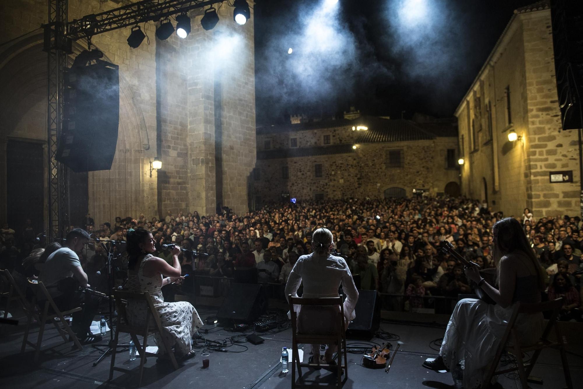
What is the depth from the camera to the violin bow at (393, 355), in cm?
352.3
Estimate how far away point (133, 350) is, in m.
3.840
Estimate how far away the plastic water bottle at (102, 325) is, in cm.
459.4
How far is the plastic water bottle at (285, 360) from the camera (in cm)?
349.0
